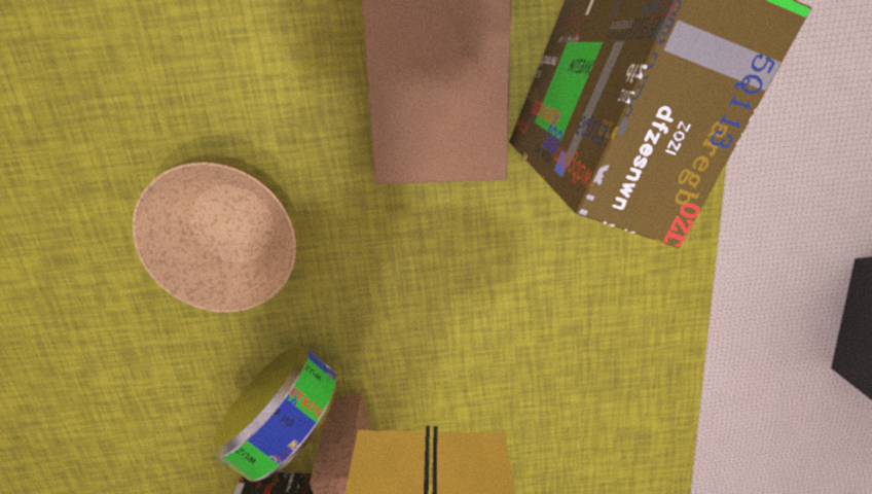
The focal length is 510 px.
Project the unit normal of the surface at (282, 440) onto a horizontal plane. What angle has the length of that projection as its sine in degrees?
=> 23 degrees.
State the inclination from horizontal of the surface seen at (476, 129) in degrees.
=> 0 degrees.
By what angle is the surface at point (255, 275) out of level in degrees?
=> 55 degrees.
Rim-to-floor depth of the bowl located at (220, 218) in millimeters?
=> 31 millimeters.
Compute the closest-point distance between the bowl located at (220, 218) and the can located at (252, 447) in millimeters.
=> 42 millimeters.
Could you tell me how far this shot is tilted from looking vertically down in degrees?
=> 22 degrees.
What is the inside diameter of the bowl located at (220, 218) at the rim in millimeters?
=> 94 millimeters.
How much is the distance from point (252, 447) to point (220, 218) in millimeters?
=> 144 millimeters.
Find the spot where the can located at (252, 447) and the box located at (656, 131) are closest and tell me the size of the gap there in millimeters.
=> 186 millimeters.
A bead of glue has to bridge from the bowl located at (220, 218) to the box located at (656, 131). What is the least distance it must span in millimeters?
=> 140 millimeters.
